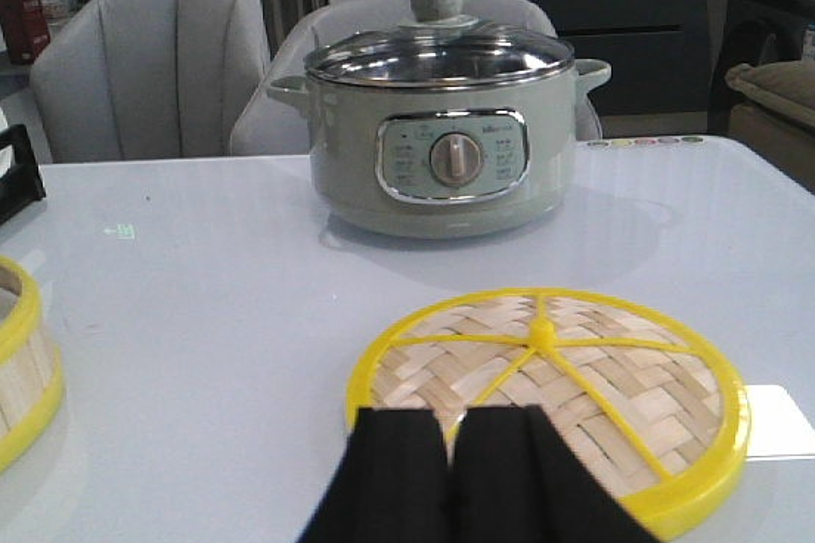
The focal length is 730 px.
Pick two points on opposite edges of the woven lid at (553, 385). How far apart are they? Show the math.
True span ≈ 21.4 cm
Edge pixels: (395, 326), (744, 456)
Span in the image = sqrt((744 - 395)^2 + (456 - 326)^2) = 372 px
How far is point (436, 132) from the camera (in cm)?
55.3
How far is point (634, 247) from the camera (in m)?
0.611
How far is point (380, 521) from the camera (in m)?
0.084
